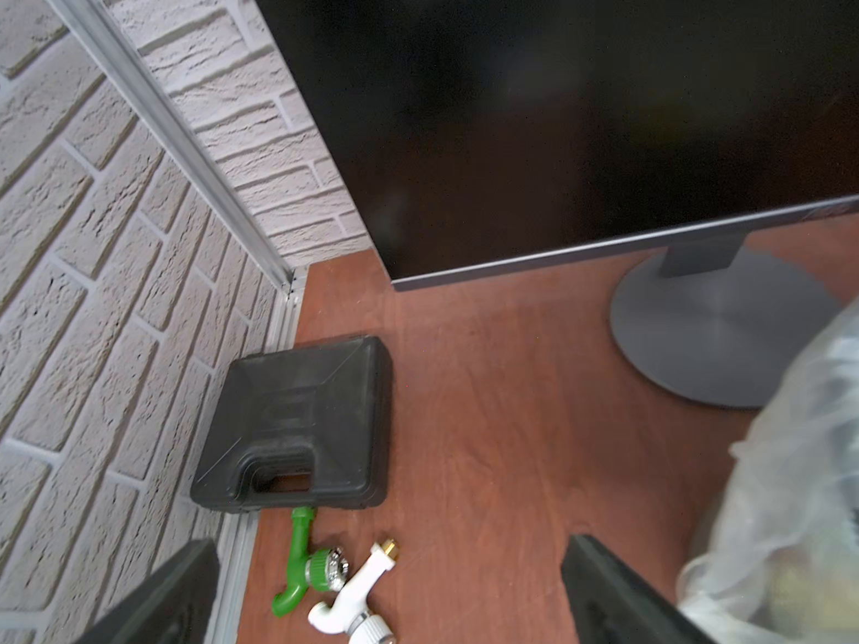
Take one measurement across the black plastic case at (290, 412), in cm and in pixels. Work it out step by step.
Actual size ≈ 18.1 cm
Edges: (289, 350), (293, 506)
Size in the image = √((293 − 289)² + (506 − 350)²) = 156 px
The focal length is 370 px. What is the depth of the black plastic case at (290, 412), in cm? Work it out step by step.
Depth = focal length × actual size / size in the image = 370 × 18.1 / 156 = 42.9 cm
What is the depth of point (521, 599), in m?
0.32
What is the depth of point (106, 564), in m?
0.37
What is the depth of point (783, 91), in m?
0.20
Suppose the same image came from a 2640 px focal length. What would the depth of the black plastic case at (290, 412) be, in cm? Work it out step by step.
Depth = focal length × actual size / size in the image = 2640 × 18.1 / 156 = 306.3 cm
